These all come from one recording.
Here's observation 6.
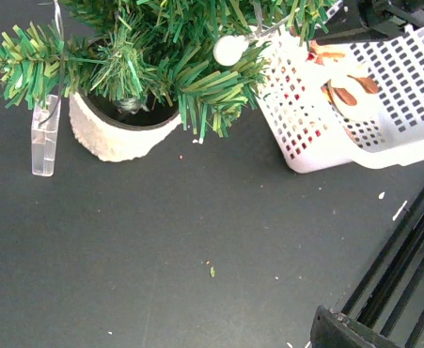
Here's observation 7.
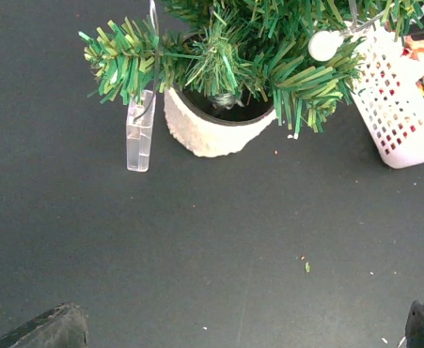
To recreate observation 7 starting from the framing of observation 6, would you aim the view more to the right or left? left
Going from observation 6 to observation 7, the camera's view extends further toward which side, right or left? left
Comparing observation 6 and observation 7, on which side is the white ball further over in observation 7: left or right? right
